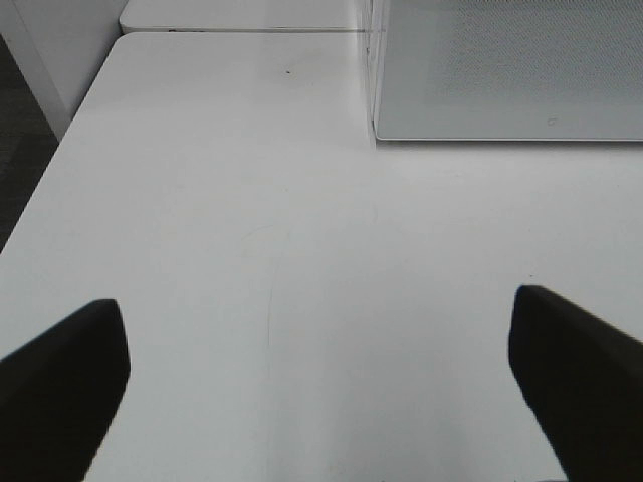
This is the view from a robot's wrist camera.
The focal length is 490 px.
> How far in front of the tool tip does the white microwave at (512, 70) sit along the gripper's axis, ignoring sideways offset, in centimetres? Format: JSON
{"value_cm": 37.4}
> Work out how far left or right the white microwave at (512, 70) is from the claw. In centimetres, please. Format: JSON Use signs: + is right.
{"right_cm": 18.3}
